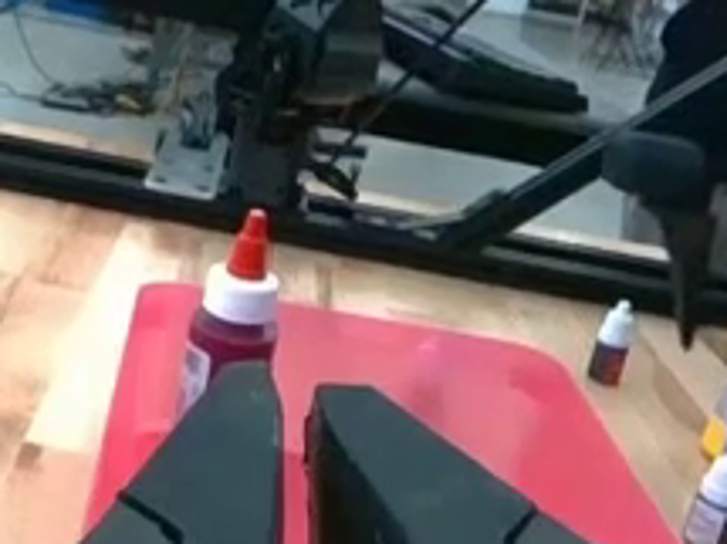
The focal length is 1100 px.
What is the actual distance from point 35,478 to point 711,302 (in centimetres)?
52.2

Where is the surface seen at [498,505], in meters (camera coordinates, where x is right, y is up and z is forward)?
(0.009, -0.016, 0.077)

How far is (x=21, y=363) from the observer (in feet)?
1.679

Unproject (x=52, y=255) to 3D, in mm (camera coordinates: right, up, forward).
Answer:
(-188, 10, 642)

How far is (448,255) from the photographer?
0.779 m

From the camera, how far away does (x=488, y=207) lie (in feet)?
2.557

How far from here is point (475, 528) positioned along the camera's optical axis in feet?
0.242

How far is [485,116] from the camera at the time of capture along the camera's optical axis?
3.158ft

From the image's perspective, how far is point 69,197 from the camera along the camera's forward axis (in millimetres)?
743

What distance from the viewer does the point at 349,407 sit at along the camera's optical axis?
93 millimetres

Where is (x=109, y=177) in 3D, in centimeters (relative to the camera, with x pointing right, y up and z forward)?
(-18.1, 6.7, 75.8)

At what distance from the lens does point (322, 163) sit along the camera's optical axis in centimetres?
77.1

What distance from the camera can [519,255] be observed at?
79.5 centimetres
